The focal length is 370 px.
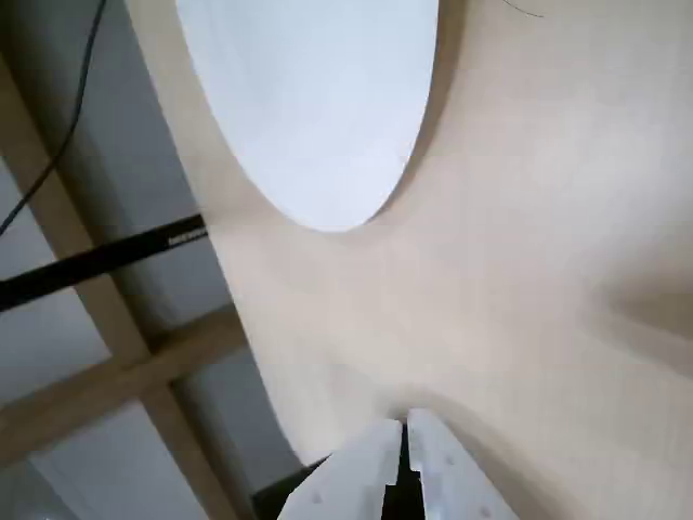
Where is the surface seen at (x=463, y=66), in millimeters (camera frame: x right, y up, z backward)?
(41, 61, -106)

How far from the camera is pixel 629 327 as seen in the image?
0.333 ft

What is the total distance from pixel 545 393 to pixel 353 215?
96mm

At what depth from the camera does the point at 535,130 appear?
10.0cm

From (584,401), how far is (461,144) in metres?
0.09

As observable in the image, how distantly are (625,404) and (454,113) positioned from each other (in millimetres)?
100

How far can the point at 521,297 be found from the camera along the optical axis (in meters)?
0.12

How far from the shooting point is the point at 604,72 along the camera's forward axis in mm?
84

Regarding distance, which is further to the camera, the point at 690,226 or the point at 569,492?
the point at 569,492

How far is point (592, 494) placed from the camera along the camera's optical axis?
130mm

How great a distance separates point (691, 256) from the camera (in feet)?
0.28

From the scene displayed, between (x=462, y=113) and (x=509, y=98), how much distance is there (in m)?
0.01

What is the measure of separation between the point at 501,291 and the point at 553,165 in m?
0.04

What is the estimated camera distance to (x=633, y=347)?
10.2 cm

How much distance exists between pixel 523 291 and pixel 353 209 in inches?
2.77

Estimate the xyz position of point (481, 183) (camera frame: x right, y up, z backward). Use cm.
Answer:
(5.1, 3.1, -11.6)

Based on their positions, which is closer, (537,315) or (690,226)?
(690,226)

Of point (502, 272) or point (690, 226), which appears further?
point (502, 272)

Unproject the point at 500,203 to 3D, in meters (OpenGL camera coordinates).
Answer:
(0.056, 0.025, -0.114)

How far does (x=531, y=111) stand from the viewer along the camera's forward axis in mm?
98

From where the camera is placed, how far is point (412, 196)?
13.8cm
